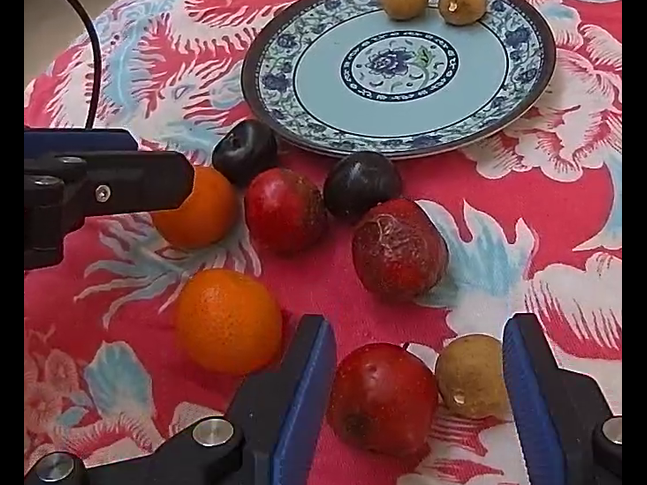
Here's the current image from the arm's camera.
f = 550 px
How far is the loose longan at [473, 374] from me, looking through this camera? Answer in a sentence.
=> The distance from the camera to the loose longan at [473, 374] is 14.4 centimetres.
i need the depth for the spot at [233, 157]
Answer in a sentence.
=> In camera coordinates, the spot at [233, 157] has a depth of 21.3 centimetres.
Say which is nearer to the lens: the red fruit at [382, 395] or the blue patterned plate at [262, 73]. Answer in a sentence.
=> Measured from the camera, the closer of the red fruit at [382, 395] and the blue patterned plate at [262, 73] is the red fruit.
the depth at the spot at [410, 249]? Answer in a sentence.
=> Along the camera's viewing axis, the spot at [410, 249] is 16.3 centimetres out.
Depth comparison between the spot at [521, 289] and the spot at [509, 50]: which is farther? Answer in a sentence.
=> Of the spot at [521, 289] and the spot at [509, 50], the one sitting further away is the spot at [509, 50].
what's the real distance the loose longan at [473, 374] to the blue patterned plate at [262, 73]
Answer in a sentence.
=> Between the loose longan at [473, 374] and the blue patterned plate at [262, 73], the distance is 17.9 centimetres.
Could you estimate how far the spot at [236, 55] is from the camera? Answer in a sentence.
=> Relative to the camera, the spot at [236, 55] sits at a depth of 28.7 centimetres.
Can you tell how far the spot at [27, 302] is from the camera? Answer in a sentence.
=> The z-distance from the camera to the spot at [27, 302] is 21.9 centimetres.
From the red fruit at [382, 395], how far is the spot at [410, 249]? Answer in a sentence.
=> Measured in 3D, the distance from the red fruit at [382, 395] to the spot at [410, 249] is 4.6 centimetres.
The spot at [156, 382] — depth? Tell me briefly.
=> The spot at [156, 382] sits 18.5 centimetres from the camera.
